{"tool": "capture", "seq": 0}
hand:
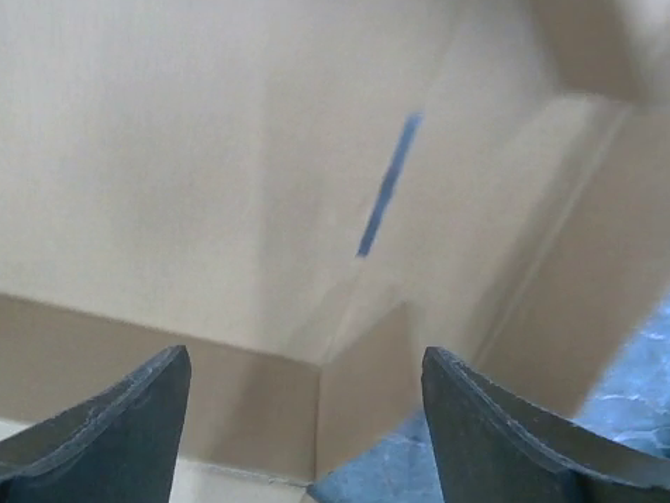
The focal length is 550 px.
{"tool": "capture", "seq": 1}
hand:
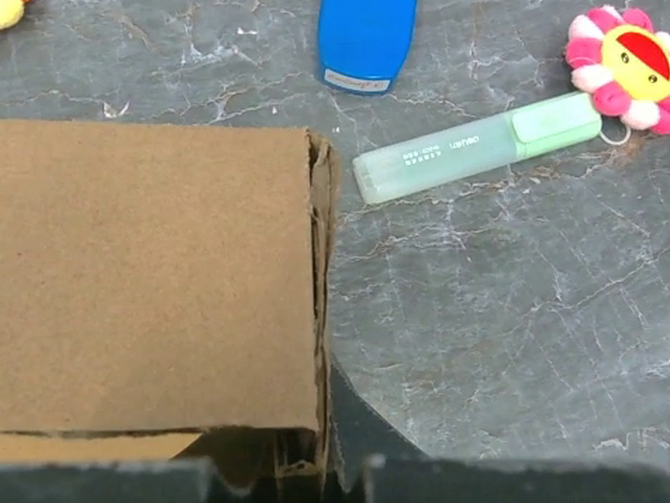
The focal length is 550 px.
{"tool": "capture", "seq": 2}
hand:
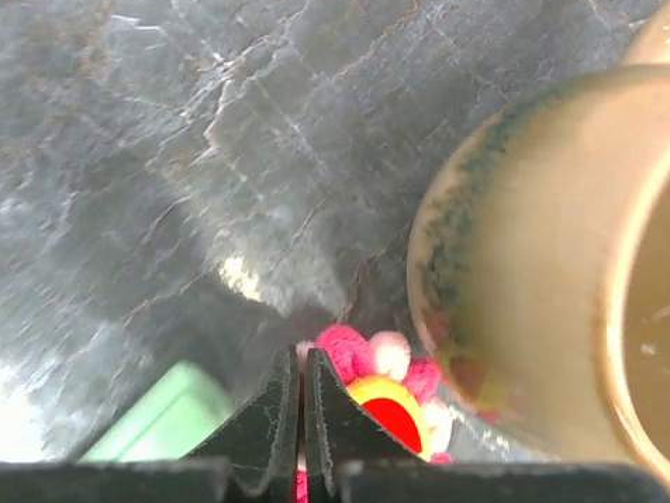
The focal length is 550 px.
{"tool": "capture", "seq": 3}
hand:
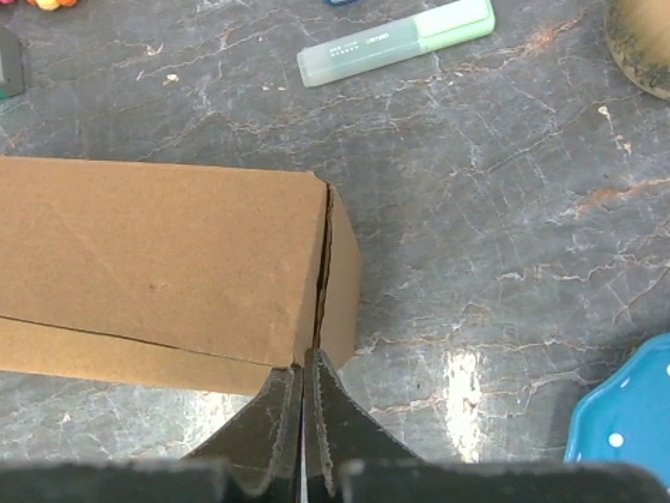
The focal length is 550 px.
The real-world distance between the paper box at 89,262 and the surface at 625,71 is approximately 28.4 cm.
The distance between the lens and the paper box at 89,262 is 16.2 cm.
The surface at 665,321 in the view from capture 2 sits 15.4 cm from the camera.
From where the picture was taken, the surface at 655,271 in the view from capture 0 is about 15.4 cm away.
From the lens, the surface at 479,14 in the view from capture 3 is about 32.7 cm away.
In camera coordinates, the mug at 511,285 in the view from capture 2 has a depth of 11.2 cm.
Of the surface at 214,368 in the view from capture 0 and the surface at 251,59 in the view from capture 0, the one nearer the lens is the surface at 251,59 in the view from capture 0.
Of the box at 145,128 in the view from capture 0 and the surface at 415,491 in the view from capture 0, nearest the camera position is the box at 145,128 in the view from capture 0.
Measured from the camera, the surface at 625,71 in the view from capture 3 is 30.2 cm away.
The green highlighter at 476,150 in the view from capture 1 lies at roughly 25.1 cm from the camera.
